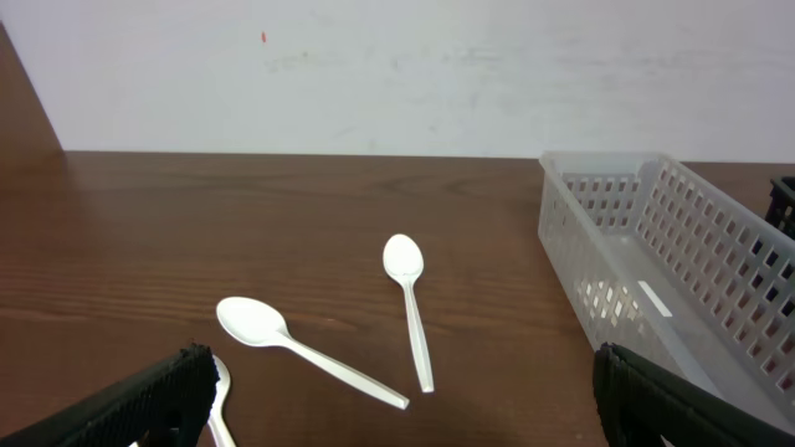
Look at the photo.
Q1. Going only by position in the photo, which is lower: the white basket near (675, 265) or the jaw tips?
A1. the jaw tips

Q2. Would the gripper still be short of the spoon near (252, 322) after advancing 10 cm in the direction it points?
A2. yes

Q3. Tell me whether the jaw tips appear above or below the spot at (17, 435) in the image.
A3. above

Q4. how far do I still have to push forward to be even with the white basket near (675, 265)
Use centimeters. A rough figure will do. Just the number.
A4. 25

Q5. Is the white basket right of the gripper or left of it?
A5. right

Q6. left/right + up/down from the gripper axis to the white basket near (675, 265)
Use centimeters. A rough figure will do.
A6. right by 26 / down by 13

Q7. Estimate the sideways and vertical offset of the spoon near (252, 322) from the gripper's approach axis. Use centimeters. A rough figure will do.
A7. left by 11 / down by 13

